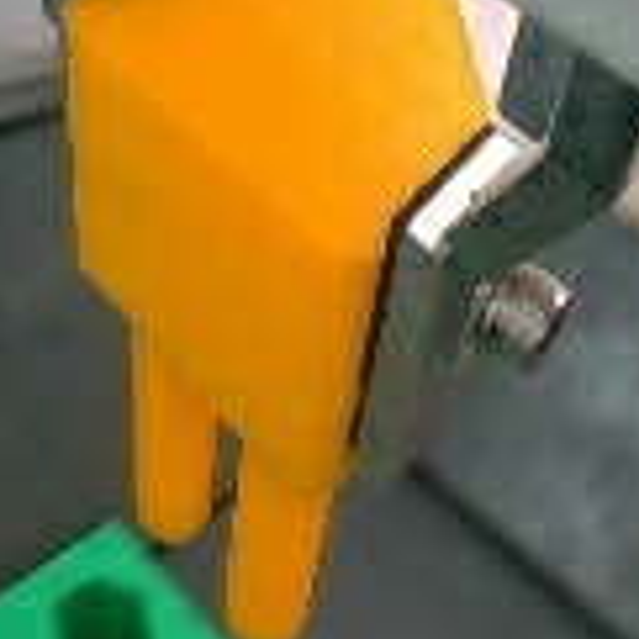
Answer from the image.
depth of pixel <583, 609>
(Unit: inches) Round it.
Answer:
23
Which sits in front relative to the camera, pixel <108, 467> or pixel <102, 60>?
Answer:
pixel <102, 60>
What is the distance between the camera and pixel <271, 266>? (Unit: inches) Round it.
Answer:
5
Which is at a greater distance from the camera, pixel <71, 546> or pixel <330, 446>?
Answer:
pixel <71, 546>
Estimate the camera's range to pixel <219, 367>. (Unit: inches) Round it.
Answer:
5
